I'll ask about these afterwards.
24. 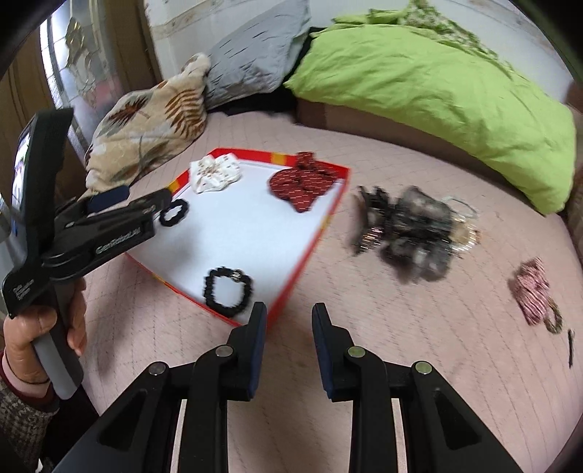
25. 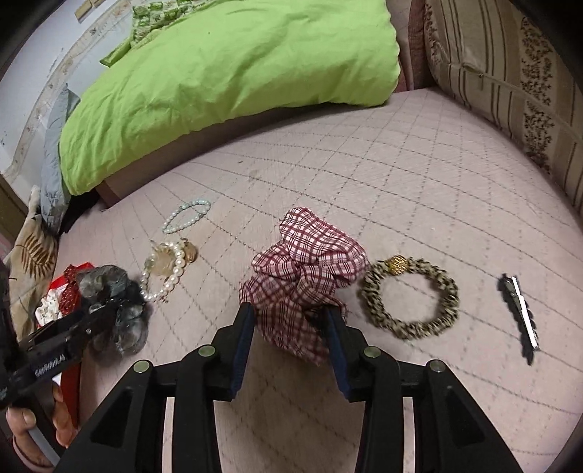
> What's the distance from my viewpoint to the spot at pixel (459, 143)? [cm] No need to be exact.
18 centimeters
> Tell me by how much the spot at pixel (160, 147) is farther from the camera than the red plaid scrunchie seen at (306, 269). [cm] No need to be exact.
22 centimeters
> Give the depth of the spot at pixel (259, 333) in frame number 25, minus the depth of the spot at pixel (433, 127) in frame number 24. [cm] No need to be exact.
-17 centimeters
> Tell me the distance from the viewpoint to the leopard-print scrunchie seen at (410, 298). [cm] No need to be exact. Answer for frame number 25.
12 centimeters
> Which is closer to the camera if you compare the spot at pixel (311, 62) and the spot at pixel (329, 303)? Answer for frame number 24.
The spot at pixel (329, 303)
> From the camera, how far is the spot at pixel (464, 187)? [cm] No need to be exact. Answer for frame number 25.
15 centimeters
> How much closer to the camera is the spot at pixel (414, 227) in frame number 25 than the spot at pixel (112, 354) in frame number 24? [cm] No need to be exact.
3 centimeters
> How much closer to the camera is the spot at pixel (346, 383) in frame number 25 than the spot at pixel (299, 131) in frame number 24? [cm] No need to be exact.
43 centimeters
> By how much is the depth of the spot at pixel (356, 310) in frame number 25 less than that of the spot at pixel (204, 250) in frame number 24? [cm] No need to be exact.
13 centimeters
